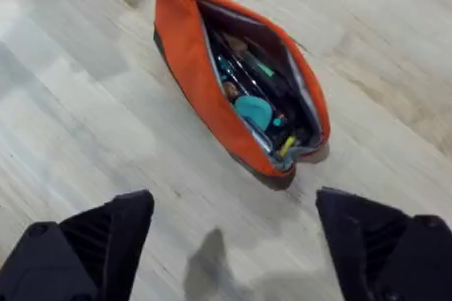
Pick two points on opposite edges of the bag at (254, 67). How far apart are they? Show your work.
True size ≈ 10.4 cm
Opposite edges: (197, 112), (292, 39)
Size in pixels = √((292 − 197)² + (112 − 39)²) = 120 px
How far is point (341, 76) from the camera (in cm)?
38.6
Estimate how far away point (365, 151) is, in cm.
36.8
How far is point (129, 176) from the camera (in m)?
0.386
